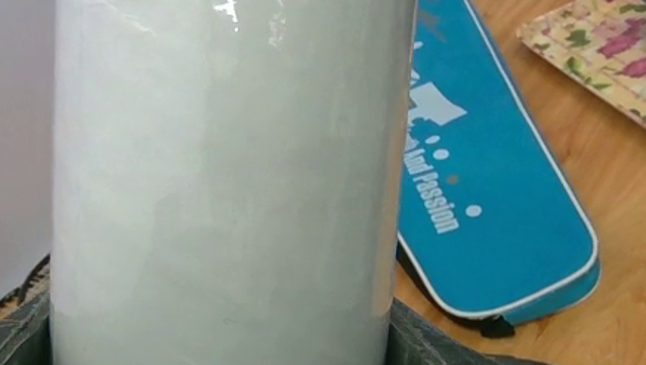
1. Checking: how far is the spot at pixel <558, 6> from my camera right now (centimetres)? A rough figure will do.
It's roughly 73 cm from the lens.
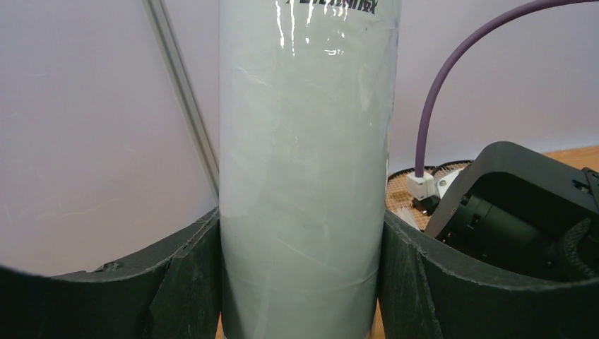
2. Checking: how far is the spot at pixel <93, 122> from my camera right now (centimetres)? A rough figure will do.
It's roughly 41 cm from the lens.
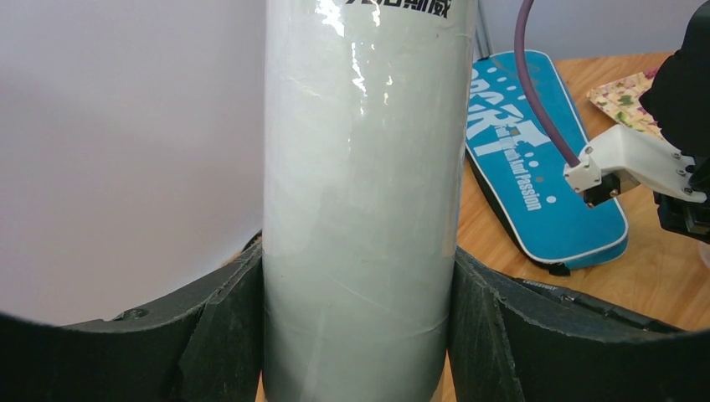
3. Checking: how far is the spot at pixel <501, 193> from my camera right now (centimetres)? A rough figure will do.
It's roughly 47 cm from the lens.
